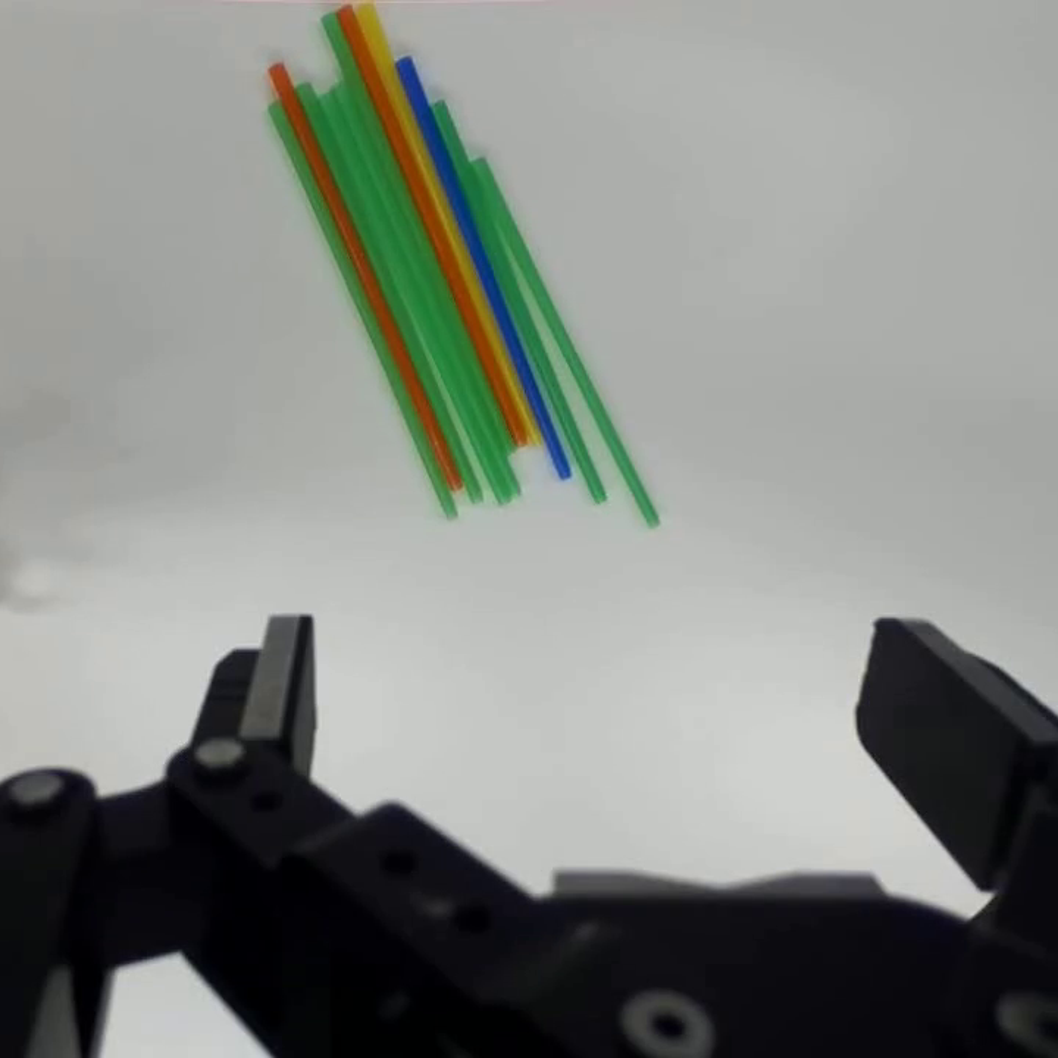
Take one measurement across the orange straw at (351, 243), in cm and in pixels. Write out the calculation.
Actual size: about 24.7 cm
Edges: (274, 64), (458, 489)
Size in pixels = sqrt((458 - 274)^2 + (489 - 64)^2) = 463 px
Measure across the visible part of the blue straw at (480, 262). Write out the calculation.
Actual size: about 24.6 cm
Edges: (402, 59), (564, 477)
Size in pixels = sqrt((564 - 402)^2 + (477 - 59)^2) = 448 px
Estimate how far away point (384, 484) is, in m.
0.59
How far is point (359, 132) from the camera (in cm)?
49.6
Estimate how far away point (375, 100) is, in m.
0.49
